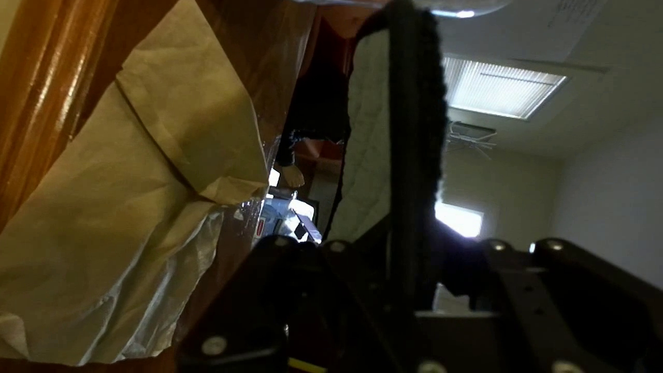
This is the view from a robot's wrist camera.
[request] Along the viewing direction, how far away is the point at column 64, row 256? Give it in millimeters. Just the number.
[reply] 186
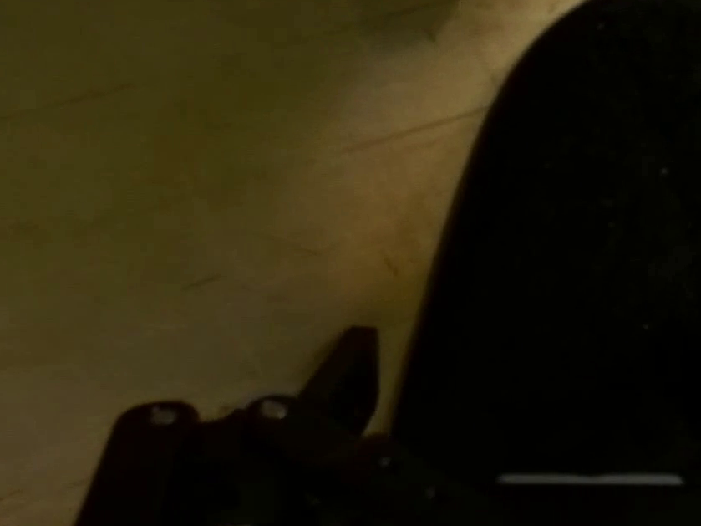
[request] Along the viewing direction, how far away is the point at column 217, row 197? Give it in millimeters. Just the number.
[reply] 124
